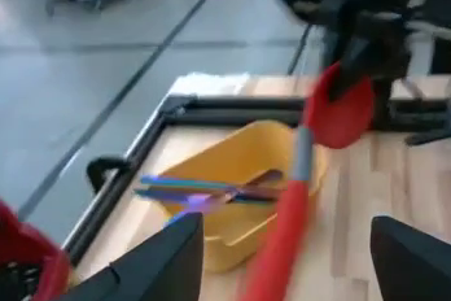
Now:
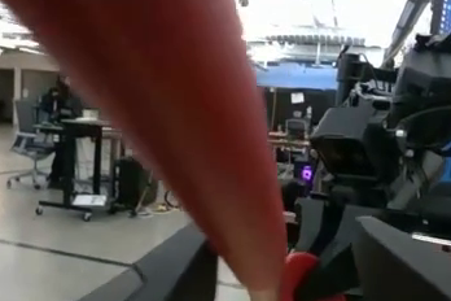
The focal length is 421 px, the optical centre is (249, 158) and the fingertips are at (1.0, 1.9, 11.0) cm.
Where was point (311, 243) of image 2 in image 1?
[333, 48]
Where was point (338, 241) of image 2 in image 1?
[355, 43]
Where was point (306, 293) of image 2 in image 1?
[337, 89]
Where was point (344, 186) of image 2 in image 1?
out of view
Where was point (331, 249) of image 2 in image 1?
[349, 52]
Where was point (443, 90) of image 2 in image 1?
out of view
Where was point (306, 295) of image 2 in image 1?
[337, 90]
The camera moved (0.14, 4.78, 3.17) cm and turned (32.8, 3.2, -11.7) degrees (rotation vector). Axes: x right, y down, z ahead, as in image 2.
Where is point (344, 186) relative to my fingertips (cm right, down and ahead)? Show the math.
Same point in image 1: out of view, so can't triangulate
Estimated depth ≈ 33.1 cm
Right of the camera = (x − centre x) × depth / focal length = (344 − 249) × 33.1 / 421 = 7.5 cm
Down from the camera = (y − centre y) × depth / focal length = (186 − 158) × 33.1 / 421 = 2.2 cm
From the fingertips = (right, down, depth) − fingertips = (7.5, 2.2, 33.1) − (1.0, 1.9, 11.0) = (6.5, 0.3, 22.1) cm
Would closing now pinch that exact spot? no
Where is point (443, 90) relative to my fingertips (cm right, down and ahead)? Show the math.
Same point in image 1: out of view, so can't triangulate
Estimated depth ≈ 31.1 cm
Right of the camera = (x − centre x) × depth / focal length = (443 − 249) × 31.1 / 421 = 14.3 cm
Down from the camera = (y − centre y) × depth / focal length = (90 − 158) × 31.1 / 421 = -5.0 cm
From the fingertips = (right, down, depth) − fingertips = (14.3, -5.0, 31.1) − (1.0, 1.9, 11.0) = (13.3, -6.9, 20.1) cm
Would closing now pinch that exact spot? no
